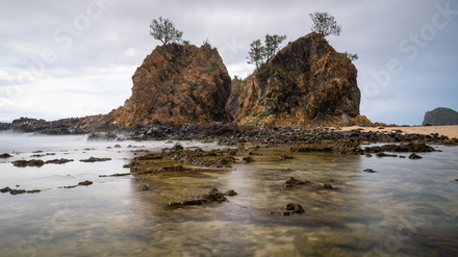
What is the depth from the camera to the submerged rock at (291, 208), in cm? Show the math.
Edges: (282, 213), (304, 210)
Physical span parallel to the image plane ≈ 31.1 cm
Span in pixels = √((304 - 282)² + (213 - 210)²) = 22 px
Focal length ≈ 260 px
Depth = focal length × physical span / span in pixels = 260 × 31.1 / 22 = 367.5 cm
